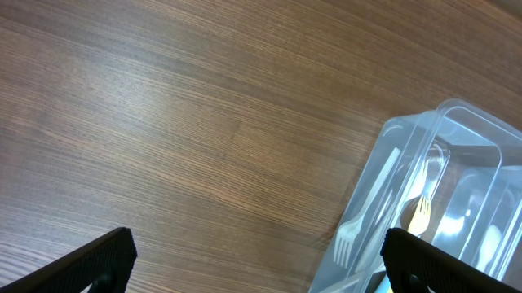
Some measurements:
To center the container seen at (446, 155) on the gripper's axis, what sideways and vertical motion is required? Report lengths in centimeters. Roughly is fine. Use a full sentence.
Aligning the claw with the container seen at (446, 155) in the gripper's frame takes 25 cm right and 9 cm down.
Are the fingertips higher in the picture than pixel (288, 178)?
No.
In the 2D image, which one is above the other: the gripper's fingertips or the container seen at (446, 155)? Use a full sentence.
In the 2D image, the container seen at (446, 155) is above the gripper's fingertips.
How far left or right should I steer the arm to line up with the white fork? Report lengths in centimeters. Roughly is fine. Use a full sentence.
I need to move sideways to line up with the white fork, and the move is 11 cm right.
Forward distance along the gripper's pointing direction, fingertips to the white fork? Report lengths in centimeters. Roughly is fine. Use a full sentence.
Counting only the direction the gripper points, the white fork is ahead of the jaw tips by 19 cm.
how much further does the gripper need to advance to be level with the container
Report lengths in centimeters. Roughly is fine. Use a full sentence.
The container lies ahead of the gripper tips, along the gripper axis, by 25 cm.
